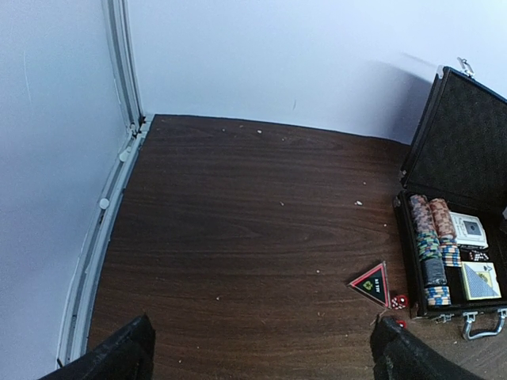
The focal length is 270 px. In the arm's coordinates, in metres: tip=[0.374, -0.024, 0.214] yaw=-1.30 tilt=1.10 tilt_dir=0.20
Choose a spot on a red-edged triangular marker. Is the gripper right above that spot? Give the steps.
Red-edged triangular marker: pixel (370, 284)
Spot straight below the gripper: (236, 361)
Gap right in the image ~ 0.173 m
Gap up in the image ~ 0.094 m
Image right, in the arm's axes = (cos(yaw), sin(yaw)) = (cos(-1.30), sin(-1.30)) = (0.267, -0.964)
Image up, in the arm's axes = (-sin(yaw), cos(yaw)) = (0.964, 0.267)
Move = gap right * image right + gap up * image up = 0.173 * (0.267, -0.964) + 0.094 * (0.964, 0.267) = (0.137, -0.142) m
Target = tip + move = (0.374, -0.024) + (0.137, -0.142) = (0.511, -0.166) m
Distance to move = sqrt(0.137**2 + (-0.142)**2) = 0.197 m
Lined up (within 0.02 m)? 0.197 >= 0.02, so no
